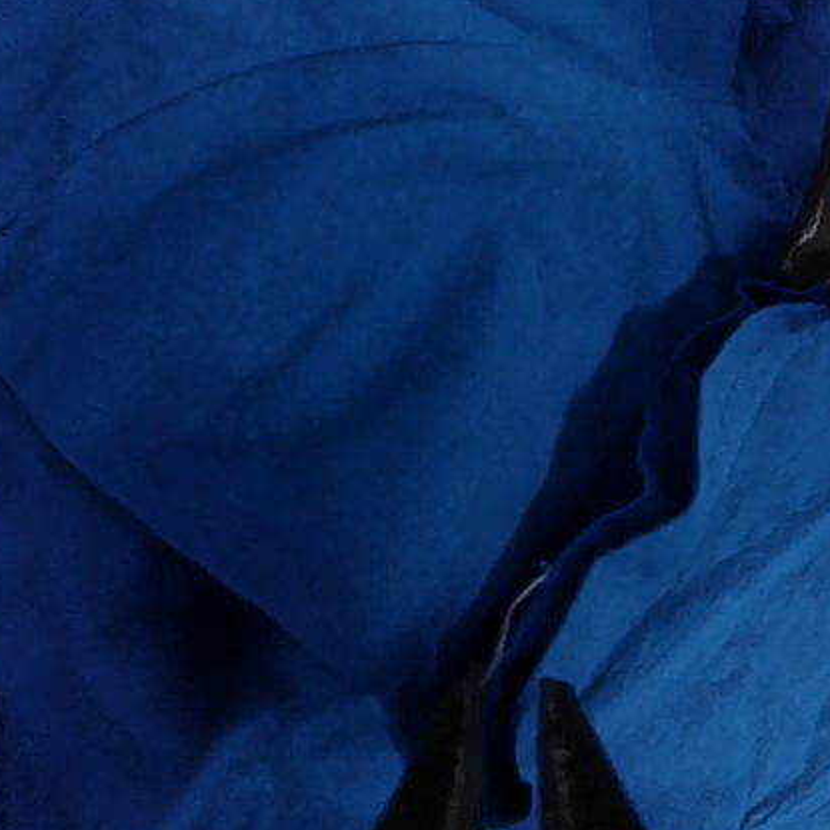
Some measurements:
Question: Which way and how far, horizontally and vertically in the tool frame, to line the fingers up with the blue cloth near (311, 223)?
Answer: Go 0.039 metres left and 0.057 metres up.

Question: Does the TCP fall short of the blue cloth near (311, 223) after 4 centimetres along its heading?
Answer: yes

